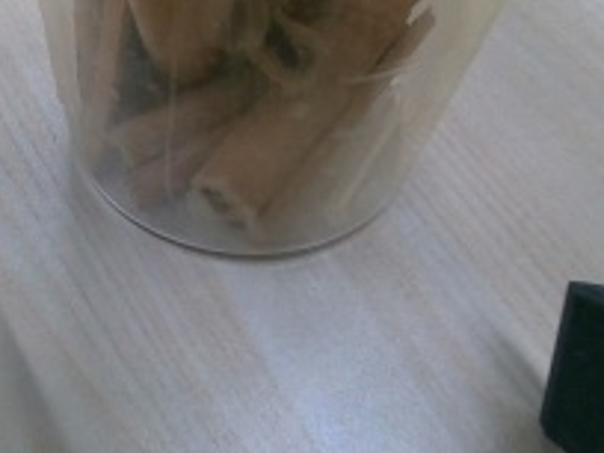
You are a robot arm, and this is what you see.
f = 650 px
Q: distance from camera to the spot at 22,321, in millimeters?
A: 96
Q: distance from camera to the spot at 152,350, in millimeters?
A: 97
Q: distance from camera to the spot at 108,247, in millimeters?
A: 105
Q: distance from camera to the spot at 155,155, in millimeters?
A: 92
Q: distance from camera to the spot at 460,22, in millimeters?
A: 85
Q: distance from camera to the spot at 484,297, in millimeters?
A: 113
